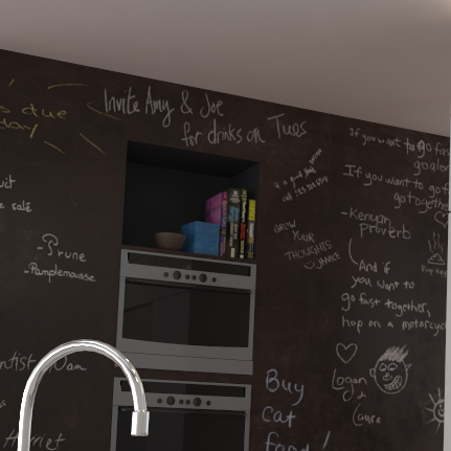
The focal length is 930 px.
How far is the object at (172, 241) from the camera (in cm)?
379.0
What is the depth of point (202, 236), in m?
3.831
